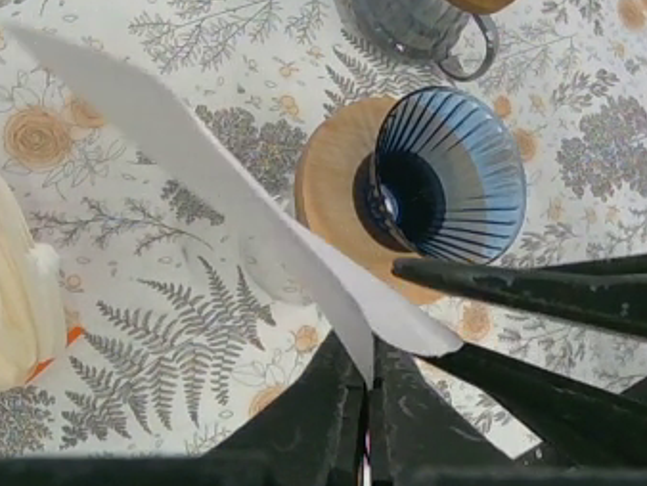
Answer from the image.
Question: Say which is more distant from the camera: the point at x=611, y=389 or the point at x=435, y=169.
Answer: the point at x=611, y=389

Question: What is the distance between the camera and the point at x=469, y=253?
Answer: 0.396 meters

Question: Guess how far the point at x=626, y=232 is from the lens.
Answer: 0.706 meters

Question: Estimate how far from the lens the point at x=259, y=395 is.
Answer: 0.513 meters

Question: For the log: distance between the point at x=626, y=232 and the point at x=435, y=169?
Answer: 0.364 meters

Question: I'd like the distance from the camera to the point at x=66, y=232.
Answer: 0.476 meters

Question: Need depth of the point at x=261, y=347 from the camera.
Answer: 0.520 meters

